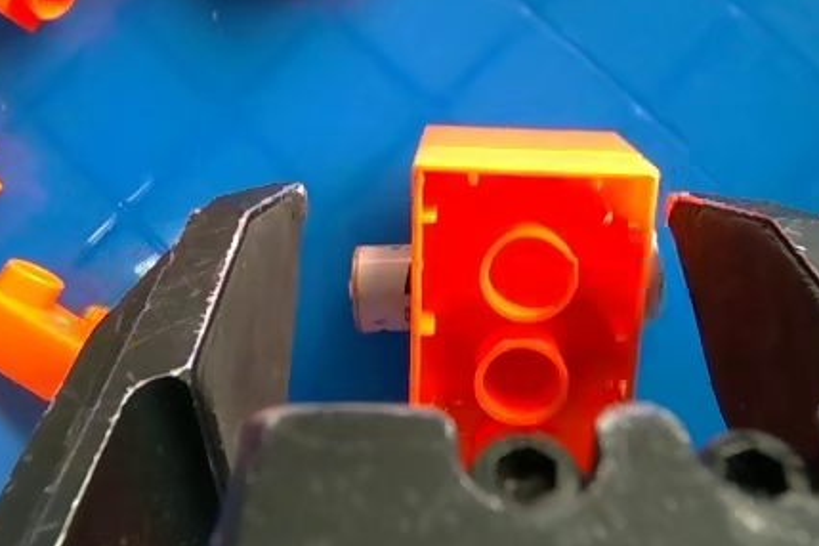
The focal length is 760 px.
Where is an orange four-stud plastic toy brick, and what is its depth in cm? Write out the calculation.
Position in the image: (531, 220)
Edge pixels: (413, 295), (646, 302)
Size in the image = √((646 − 413)² + (302 − 295)²) = 233 px
Physical size ≈ 3.0 cm
Depth = focal length × physical size / size in the image = 760 × 3.0 / 233 = 9.8 cm
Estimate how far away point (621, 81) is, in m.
0.128
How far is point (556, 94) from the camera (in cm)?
12.7
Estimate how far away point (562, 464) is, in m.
0.056
